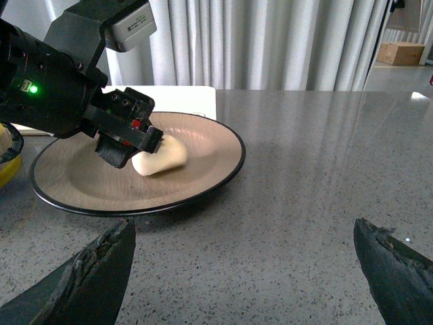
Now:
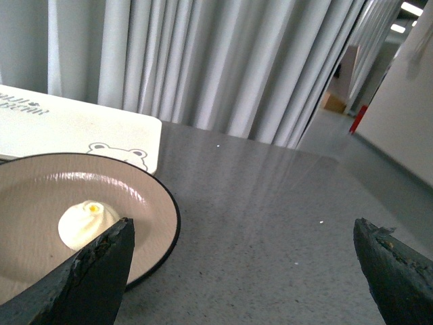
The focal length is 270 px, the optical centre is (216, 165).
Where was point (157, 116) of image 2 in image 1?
[210, 85]
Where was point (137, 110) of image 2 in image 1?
[191, 84]
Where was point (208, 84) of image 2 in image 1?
[254, 41]
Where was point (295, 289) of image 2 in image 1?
[385, 205]
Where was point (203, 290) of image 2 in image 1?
[279, 211]
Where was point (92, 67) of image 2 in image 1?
[144, 53]
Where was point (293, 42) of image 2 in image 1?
out of view
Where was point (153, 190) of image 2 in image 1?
[215, 129]
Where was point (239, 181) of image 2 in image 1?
[303, 124]
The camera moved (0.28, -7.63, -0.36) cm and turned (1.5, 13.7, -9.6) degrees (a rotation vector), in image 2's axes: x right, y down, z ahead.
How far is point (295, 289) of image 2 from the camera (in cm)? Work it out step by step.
Same point in image 1: (385, 205)
Lens distortion: small
Without the rotation = (385, 205) rotated by (-1.5, -13.7, 9.6) degrees = (298, 228)
Disparity in y = 228 - 289 = -61 px
Pixels from centre = 228 - 165 = 63 px
Depth = (focal length · move down - pixels from centre · move ahead) / disparity = (270 · (-7.63) - 63 · (-0.36)) / (-61) = (-2060.1 - (-22.68)) / (-61) = -2037.42 / (-61) = 33.4 cm
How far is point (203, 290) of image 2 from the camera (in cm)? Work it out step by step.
Same point in image 1: (279, 211)
Lens distortion: small
Without the rotation = (279, 211) rotated by (-1.5, -13.7, 9.6) degrees = (205, 222)
Disparity in y = 222 - 290 = -68 px
Pixels from centre = 222 - 165 = 57 px
Depth = (focal length · move down - pixels from centre · move ahead) / disparity = (270 · (-7.63) - 57 · (-0.36)) / (-68) = (-2060.1 - (-20.52)) / (-68) = -2039.58 / (-68) = 30.0 cm
